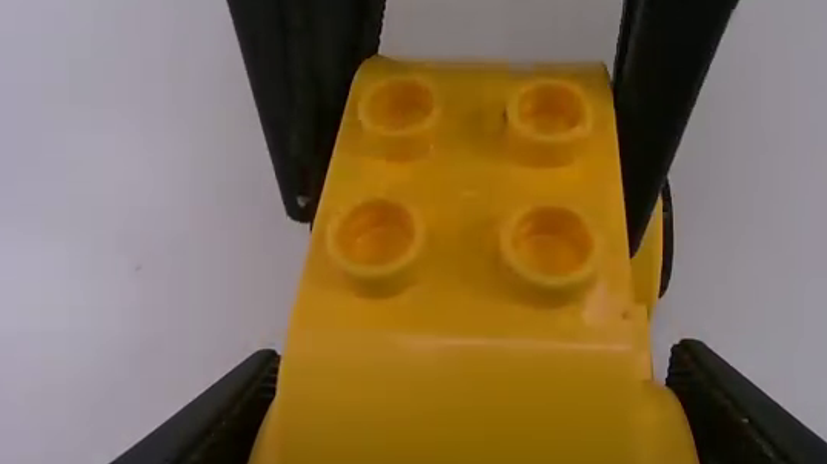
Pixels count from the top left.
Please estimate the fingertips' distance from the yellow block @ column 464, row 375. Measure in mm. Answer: 42 mm
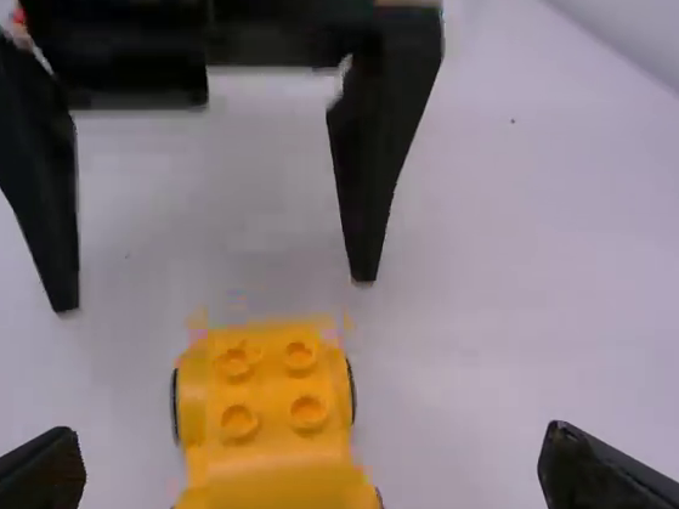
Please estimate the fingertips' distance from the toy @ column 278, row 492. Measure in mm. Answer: 23 mm
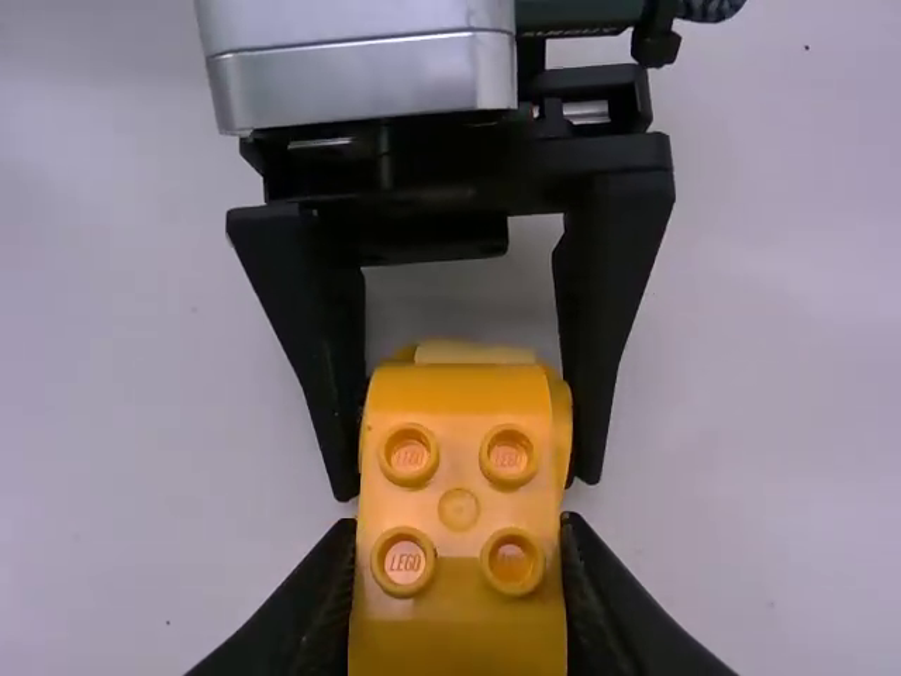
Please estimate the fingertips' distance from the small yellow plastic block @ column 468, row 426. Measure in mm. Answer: 21 mm
